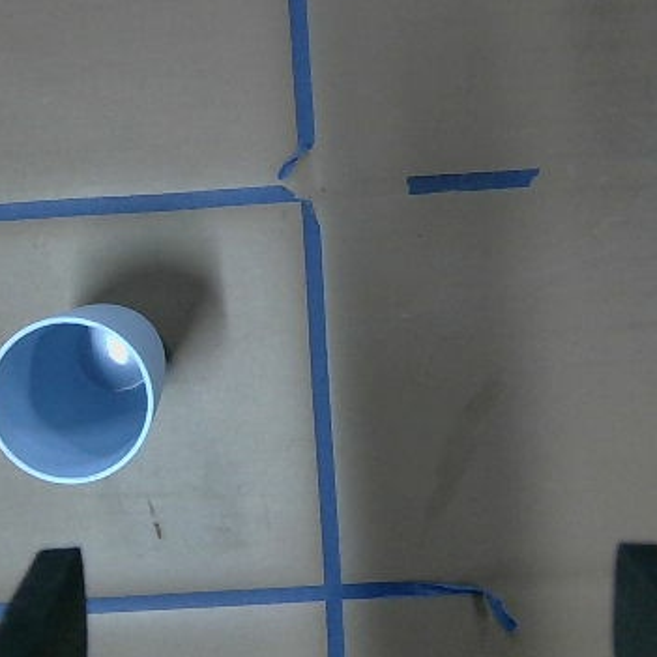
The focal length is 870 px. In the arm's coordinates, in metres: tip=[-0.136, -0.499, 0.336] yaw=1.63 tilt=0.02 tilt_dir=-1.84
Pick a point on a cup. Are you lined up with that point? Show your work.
Cup: at (72, 390)
Going straight down, the gripper lands at: (323, 285)
Offset right in the picture ≈ -0.141 m
Offset up in the picture ≈ -0.056 m
Picture right, in the arm's axes = (cos(yaw), sin(yaw)) = (cos(1.63), sin(1.63)) = (-0.059, 0.998)
Picture up, in the arm's axes = (-sin(yaw), cos(yaw)) = (-0.998, -0.059)
Move = offset right × picture right + offset up × picture up = -0.141 × (-0.059, 0.998) + (-0.056) × (-0.998, -0.059) = (0.064, -0.137) m
New position = tip + move = (-0.136, -0.499) + (0.064, -0.137) = (-0.072, -0.636) m
Distance to move = √(0.064² + (-0.137)²) = 0.151 m
Lined up (within 0.02 m)? 0.151 ≥ 0.02, so no
